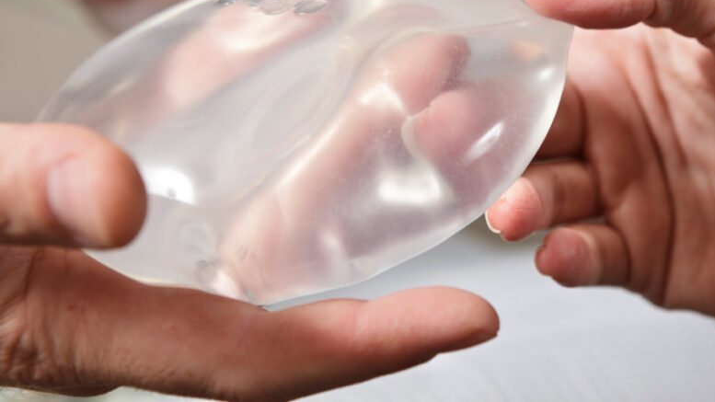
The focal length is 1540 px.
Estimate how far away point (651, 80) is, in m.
0.38
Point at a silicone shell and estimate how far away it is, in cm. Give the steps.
Position in the image: (319, 122)
Edges: (44, 119), (564, 58)
Apparent size = sqrt((564 - 44)^2 + (119 - 58)^2) = 524 px
Physical size ≈ 10.0 cm
Depth = focal length * physical size / apparent size = 1540 * 10.0 / 524 = 29.4 cm
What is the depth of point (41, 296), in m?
0.27
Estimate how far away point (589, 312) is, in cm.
43.2
